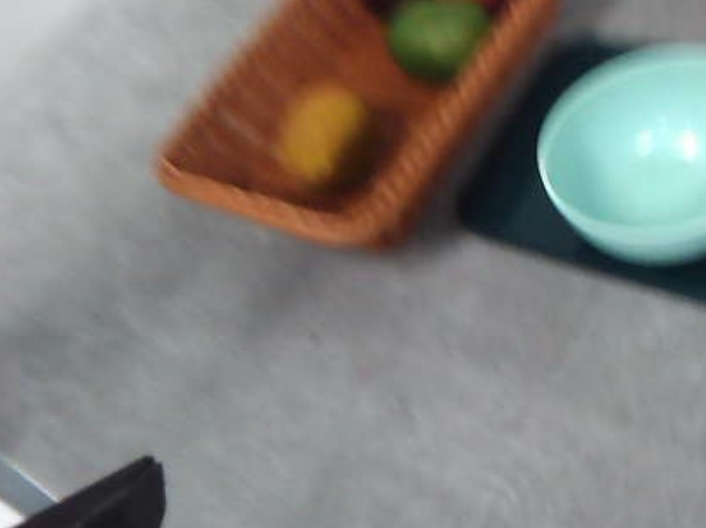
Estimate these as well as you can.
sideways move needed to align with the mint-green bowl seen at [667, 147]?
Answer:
The lateral move that lines the hand up with the mint-green bowl is 0.120 meters right.
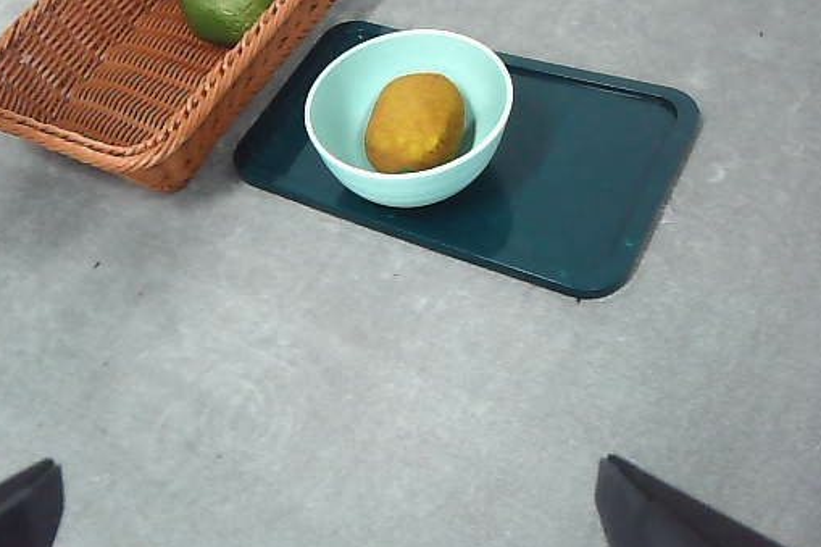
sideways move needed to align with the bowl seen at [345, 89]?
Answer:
The lateral move that lines the hand up with the bowl is 0.010 meters right.
